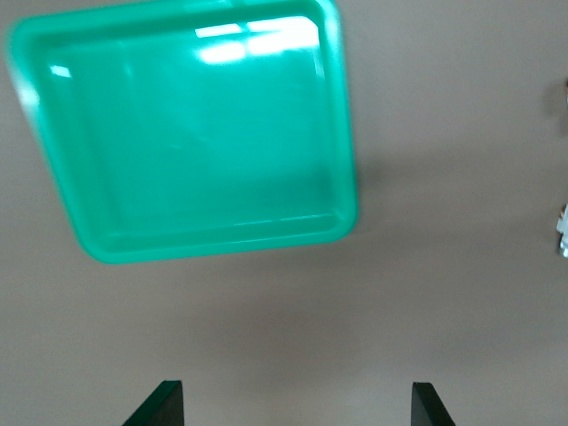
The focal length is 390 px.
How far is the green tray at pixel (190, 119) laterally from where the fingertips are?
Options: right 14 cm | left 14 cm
left 14 cm
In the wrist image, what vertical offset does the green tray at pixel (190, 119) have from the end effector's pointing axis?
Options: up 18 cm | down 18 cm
up 18 cm
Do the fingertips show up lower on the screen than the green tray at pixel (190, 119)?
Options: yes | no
yes
